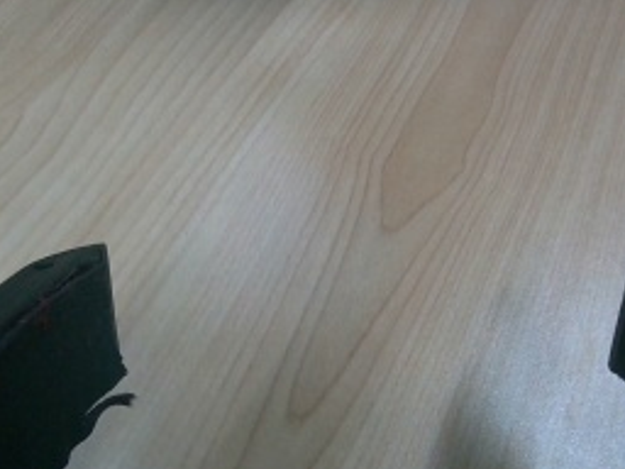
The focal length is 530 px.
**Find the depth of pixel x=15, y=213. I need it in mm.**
Approximately 159 millimeters.

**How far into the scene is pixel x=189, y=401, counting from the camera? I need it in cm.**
Depth: 12.7 centimeters.

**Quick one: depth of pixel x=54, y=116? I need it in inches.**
It's roughly 7.1 inches from the lens.

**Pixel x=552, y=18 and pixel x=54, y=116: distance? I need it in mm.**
It comes to 184 millimeters.

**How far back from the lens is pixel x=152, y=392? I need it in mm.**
Roughly 128 millimeters.

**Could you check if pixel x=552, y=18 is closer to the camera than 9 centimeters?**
Nope

